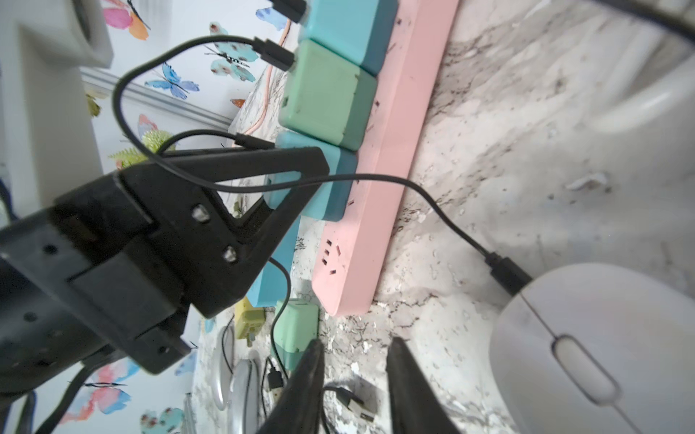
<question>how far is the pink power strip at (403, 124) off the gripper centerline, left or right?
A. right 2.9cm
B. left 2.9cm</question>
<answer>A.</answer>
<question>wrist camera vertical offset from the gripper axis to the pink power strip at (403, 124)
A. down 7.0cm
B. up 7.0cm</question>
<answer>B.</answer>
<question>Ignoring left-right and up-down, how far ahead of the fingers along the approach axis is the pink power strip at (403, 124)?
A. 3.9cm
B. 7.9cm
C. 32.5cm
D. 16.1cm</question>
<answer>B.</answer>
